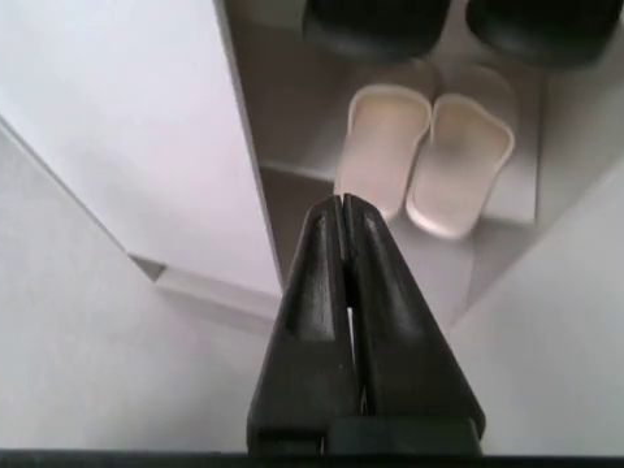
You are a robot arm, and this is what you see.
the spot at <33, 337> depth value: 0.806 meters
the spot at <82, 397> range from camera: 0.749 meters
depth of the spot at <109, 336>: 0.797 meters
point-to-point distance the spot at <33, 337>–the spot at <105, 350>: 0.153 meters
